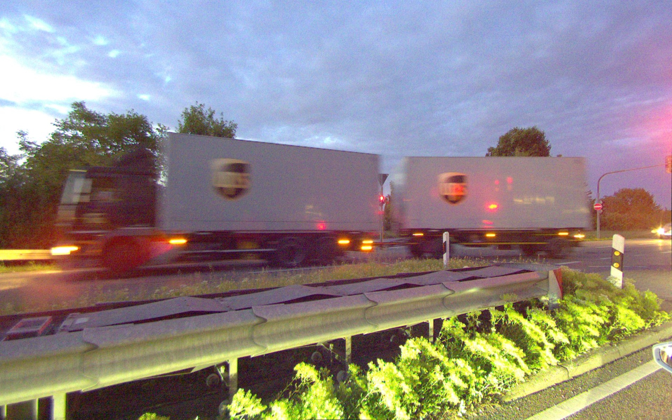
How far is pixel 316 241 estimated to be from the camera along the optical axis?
12.0 metres

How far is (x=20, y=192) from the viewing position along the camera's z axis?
46.1 feet

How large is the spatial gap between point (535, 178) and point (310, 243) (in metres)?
9.42

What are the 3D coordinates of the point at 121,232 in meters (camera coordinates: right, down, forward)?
(-5.91, 0.52, 9.38)

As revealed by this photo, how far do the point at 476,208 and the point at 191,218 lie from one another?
10460mm

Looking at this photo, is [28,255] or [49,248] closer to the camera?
[28,255]

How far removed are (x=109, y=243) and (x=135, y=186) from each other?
2.82 meters

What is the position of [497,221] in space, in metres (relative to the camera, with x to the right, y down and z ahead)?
(6.32, 0.34, 13.71)

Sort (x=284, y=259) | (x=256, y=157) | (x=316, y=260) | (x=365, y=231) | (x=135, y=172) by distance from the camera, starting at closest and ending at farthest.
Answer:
(x=135, y=172) < (x=256, y=157) < (x=284, y=259) < (x=365, y=231) < (x=316, y=260)

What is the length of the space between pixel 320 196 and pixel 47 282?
7787 millimetres

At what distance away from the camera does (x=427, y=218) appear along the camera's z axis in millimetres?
13655

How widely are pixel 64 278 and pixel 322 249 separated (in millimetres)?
7418

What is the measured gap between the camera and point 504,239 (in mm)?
14337

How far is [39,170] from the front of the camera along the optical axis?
54.7 feet

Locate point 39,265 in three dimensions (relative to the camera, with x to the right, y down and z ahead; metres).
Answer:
(-10.02, 1.69, 11.56)

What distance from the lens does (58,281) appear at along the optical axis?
354 inches

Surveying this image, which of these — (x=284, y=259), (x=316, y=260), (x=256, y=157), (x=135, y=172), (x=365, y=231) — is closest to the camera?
(x=135, y=172)

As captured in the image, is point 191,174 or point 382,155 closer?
point 191,174

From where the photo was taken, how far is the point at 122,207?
950 cm

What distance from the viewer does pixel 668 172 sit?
2794cm

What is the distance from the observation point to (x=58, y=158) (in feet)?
50.9

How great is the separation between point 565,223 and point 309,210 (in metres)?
10.3

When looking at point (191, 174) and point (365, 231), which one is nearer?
point (191, 174)
